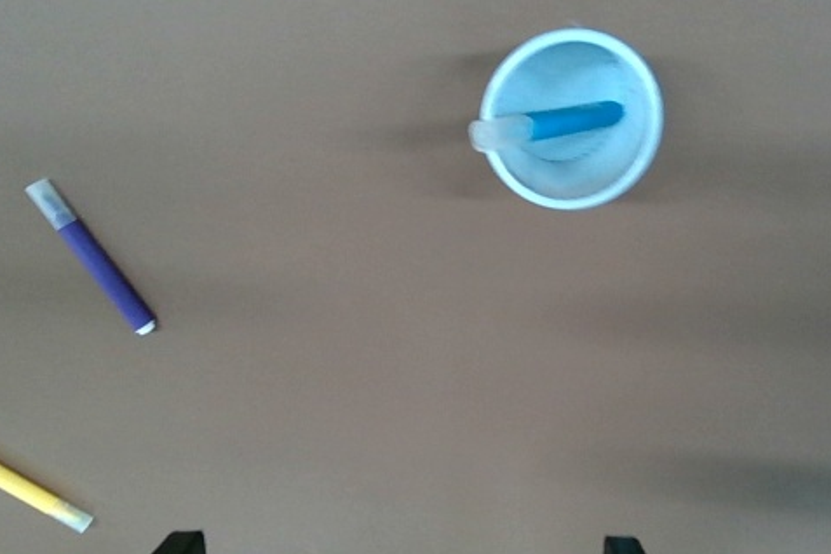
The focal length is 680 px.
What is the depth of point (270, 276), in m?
0.503
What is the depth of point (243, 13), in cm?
42.9
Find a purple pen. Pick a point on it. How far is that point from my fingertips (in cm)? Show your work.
Where the fingertips would meet: pixel (411, 553), depth: about 16.4 cm
Purple pen: pixel (42, 192), depth: about 48.6 cm
Ahead = object depth - fingertip depth = 48.6 - 16.4 = 32.2 cm
Right of the fingertips: about -28.9 cm
Down from the fingertips: about -14.3 cm
Straight-line distance = sqrt(ahead^2 + right^2 + down^2) = sqrt(32.2^2 + (-28.9)^2 + (-14.3)^2) = 45.6 cm
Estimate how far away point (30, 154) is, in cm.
48.2
